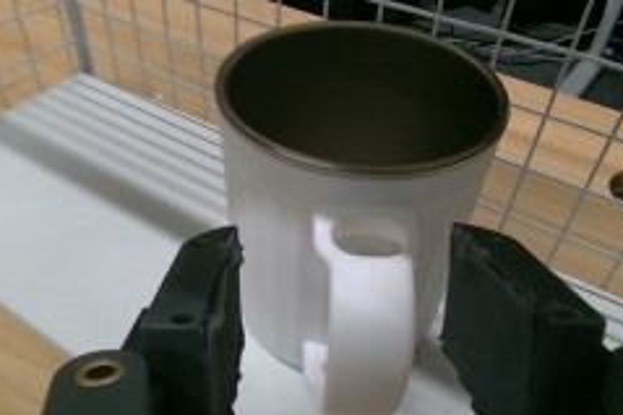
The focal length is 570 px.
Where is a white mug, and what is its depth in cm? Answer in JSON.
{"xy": [363, 110], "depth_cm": 22.0}
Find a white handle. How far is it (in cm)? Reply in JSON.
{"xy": [355, 366], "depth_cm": 13.3}
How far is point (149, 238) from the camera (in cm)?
26.4
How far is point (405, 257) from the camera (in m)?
0.137
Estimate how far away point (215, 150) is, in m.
0.313
